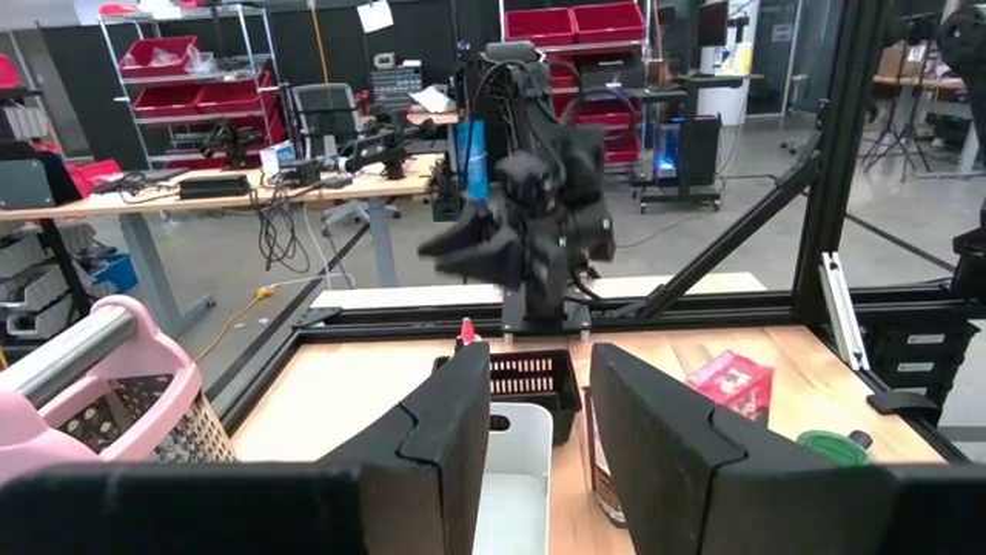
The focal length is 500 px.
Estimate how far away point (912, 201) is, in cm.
374.5
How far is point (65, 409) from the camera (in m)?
0.312
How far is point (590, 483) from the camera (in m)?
0.464
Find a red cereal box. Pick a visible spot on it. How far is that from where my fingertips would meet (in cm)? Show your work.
Where the fingertips would meet: at (543, 369), depth ≈ 11.0 cm
Red cereal box: at (734, 380), depth ≈ 40.0 cm
Ahead = object depth - fingertip depth = 40.0 - 11.0 = 29.0 cm
Right of the fingertips ≈ 18.1 cm
Down from the fingertips ≈ 6.0 cm
Distance = √(ahead² + right² + down²) = √(29.0² + 18.1² + 6.0²) = 34.7 cm
